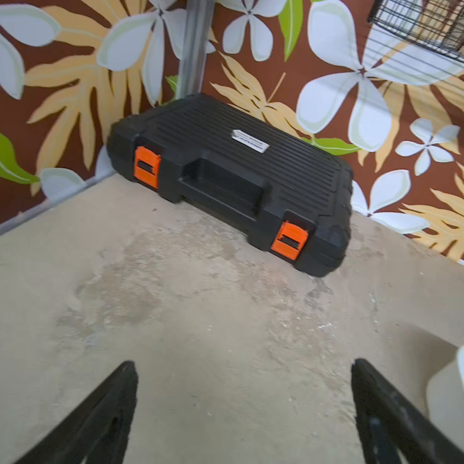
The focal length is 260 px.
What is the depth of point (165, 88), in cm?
52.7
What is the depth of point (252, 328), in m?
0.291
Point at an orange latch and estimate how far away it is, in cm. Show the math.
Position in the image: (292, 236)
Endpoints: (277, 234), (302, 246)
Apparent size = sqrt((302 - 277)^2 + (246 - 234)^2) = 28 px
Physical size: about 3.6 cm
Depth = focal length * physical size / apparent size = 260 * 3.6 / 28 = 33.4 cm
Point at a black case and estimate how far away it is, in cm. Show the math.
Position in the image: (287, 184)
Endpoints: (133, 115), (349, 230)
Apparent size = sqrt((349 - 133)^2 + (230 - 115)^2) = 245 px
Physical size: about 34.4 cm
Depth = focal length * physical size / apparent size = 260 * 34.4 / 245 = 36.5 cm
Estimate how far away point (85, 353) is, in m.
0.227
